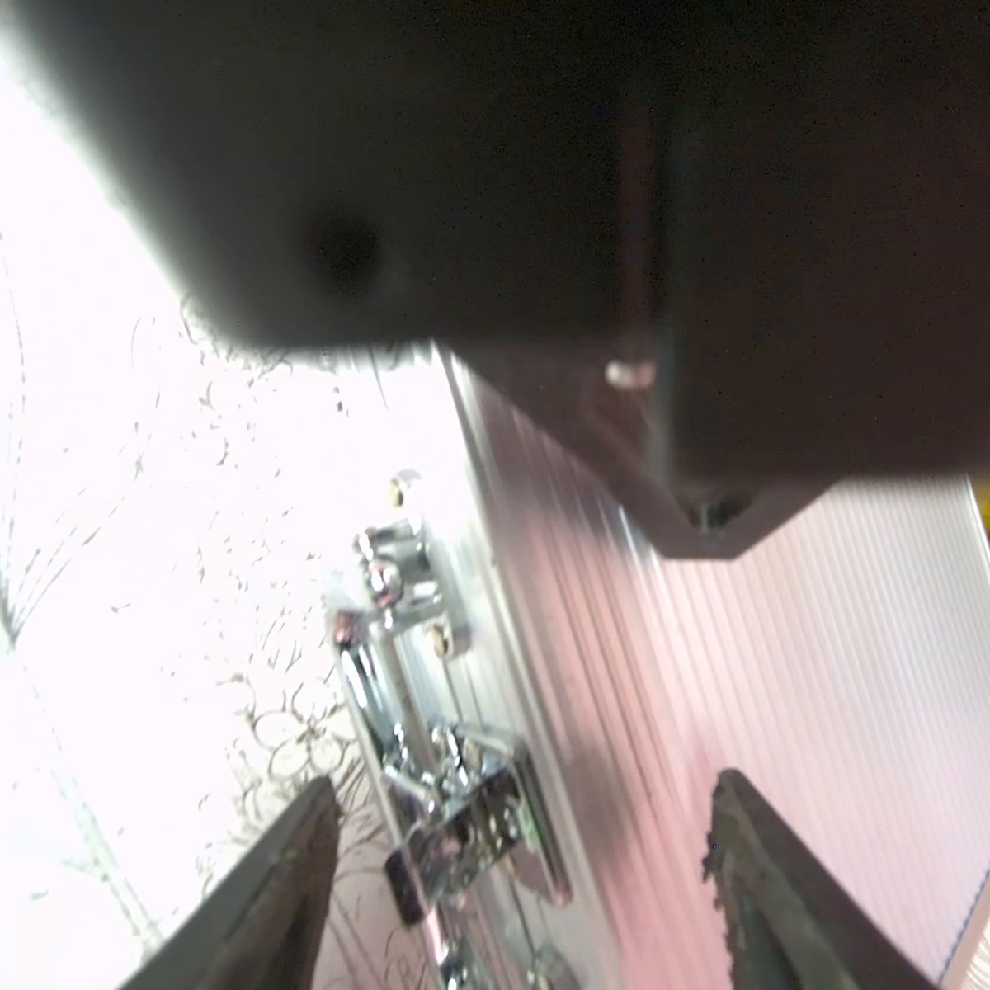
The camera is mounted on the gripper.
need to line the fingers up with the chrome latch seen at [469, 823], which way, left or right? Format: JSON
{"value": "left"}
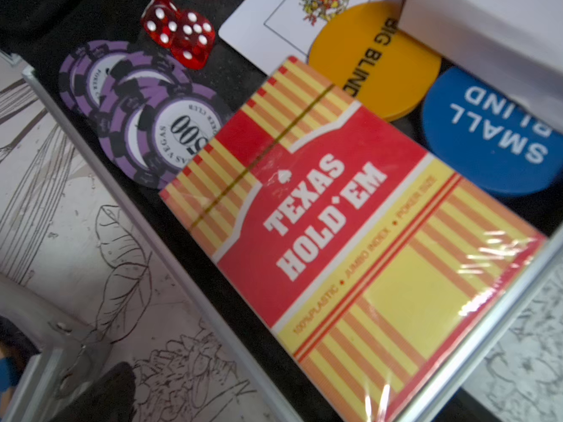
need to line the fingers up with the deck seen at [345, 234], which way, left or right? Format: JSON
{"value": "right"}
